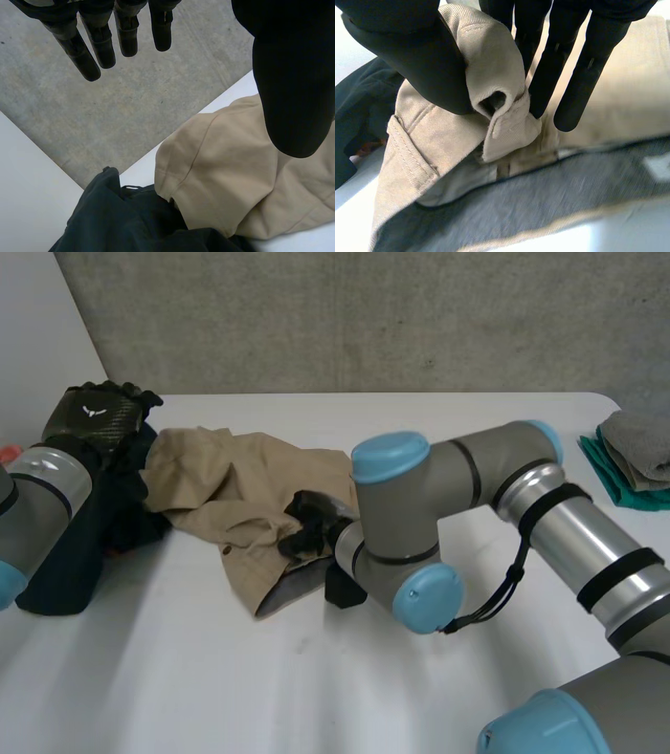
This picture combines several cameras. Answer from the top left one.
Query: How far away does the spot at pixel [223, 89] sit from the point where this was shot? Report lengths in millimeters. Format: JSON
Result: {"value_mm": 688}
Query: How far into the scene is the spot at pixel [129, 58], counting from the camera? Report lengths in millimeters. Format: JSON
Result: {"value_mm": 583}
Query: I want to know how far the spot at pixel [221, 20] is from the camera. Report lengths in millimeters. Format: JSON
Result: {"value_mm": 631}
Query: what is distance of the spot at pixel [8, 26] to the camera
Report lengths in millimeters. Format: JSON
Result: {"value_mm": 490}
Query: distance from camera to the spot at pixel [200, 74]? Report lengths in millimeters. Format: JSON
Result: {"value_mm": 655}
